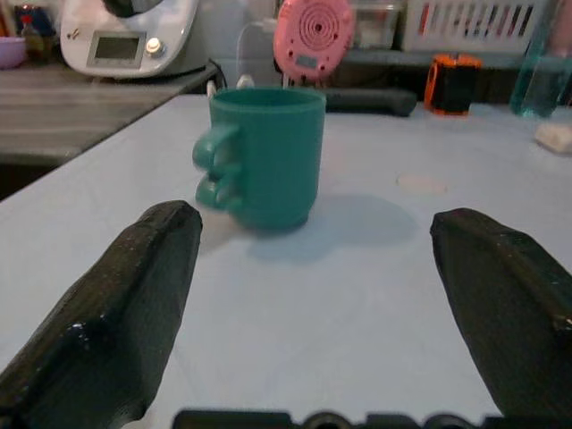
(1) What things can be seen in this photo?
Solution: A green mug, a pink round device, an orange and black object, a white appliance with a small screen, a white slotted basket and black gripper fingers are in view on and around a white table.
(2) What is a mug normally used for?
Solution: A mug is normally used for drinking hot drinks such as coffee or tea.
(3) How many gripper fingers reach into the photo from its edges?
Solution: There are two gripper fingers.
(4) is pixel <329, 309> further away than 10 centimeters from cam
(Y/N)
Solution: Y
(5) distance camera pixel <320, 277>
[centimeters] Answer in a sentence.
Solution: In camera coordinates, pixel <320, 277> has a depth of 23.5 centimeters.
(6) Of pixel <431, 63> and the mug located at <268, 155>, which sits deeper in the scene? Answer in a sentence.
Solution: For pixel <431, 63> versus the mug located at <268, 155>, the deeper object is pixel <431, 63>.
(7) How much farther from the camera is pixel <140, 141> than pixel <239, 162>, in centimeters? Answer in a sentence.
Solution: Compared with pixel <239, 162>, pixel <140, 141> is farther from the lens by 23.6 centimeters.
